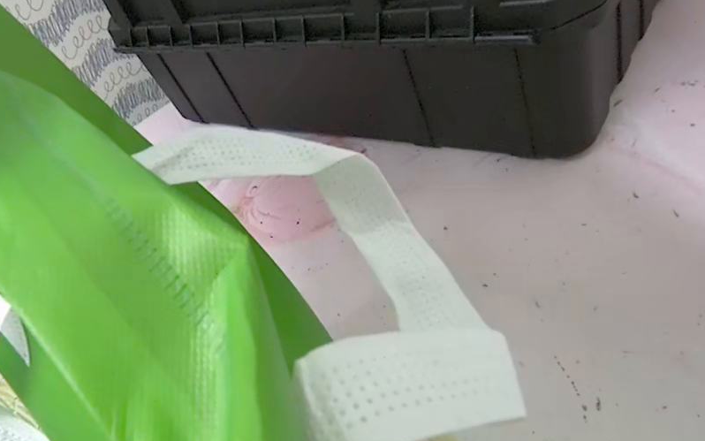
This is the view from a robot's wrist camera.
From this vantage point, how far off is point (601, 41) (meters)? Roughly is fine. Roughly 0.34 m
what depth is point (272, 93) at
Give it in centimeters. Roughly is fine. Roughly 48 cm
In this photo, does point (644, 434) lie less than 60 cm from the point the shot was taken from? Yes
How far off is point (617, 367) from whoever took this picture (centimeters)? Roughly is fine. Roughly 30 cm
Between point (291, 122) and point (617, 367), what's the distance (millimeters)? Roughly 304 mm
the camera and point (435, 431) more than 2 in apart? Yes
